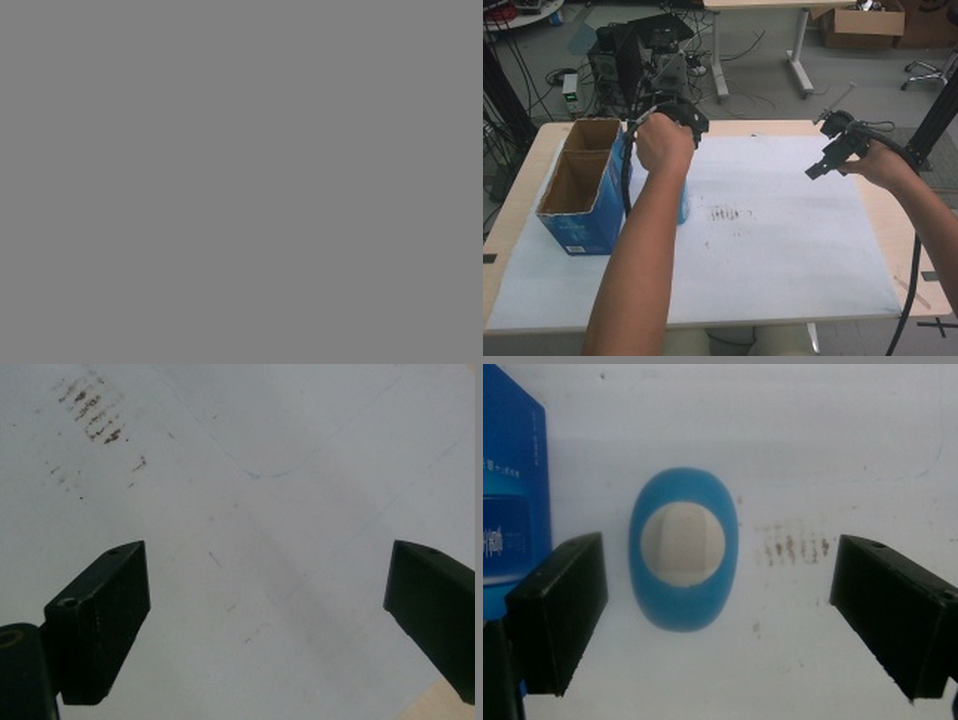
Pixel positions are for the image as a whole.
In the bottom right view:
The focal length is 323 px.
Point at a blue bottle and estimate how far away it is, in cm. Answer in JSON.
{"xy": [683, 558], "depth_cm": 11.8}
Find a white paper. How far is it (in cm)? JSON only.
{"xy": [818, 452], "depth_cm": 30.7}
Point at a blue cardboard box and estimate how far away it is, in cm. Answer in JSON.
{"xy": [485, 513], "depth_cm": 20.6}
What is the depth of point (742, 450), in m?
0.307
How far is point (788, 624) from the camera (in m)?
0.317
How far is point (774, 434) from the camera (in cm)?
30.6
